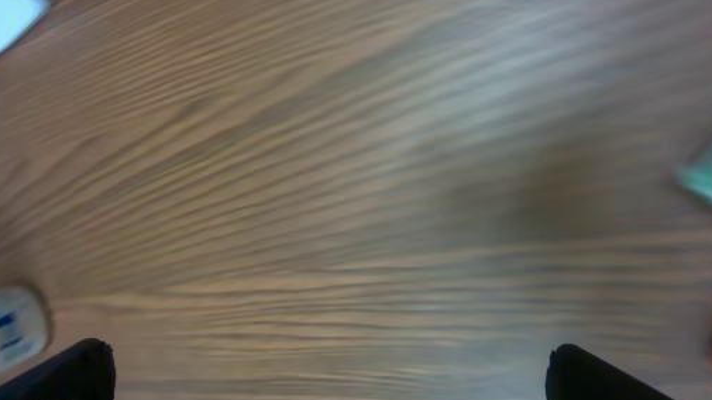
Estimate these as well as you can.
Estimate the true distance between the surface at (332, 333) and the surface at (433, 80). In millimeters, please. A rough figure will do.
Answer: Around 162 mm
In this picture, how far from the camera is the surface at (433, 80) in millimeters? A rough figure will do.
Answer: Around 239 mm
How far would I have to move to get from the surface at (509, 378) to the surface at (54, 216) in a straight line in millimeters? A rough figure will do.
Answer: Around 351 mm
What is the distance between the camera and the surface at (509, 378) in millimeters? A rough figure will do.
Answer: Around 253 mm
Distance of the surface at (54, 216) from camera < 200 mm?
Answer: No
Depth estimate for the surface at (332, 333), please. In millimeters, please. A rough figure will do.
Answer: Around 286 mm
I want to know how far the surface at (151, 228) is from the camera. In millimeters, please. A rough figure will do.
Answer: Around 322 mm
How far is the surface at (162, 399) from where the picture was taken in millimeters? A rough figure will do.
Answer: Around 348 mm
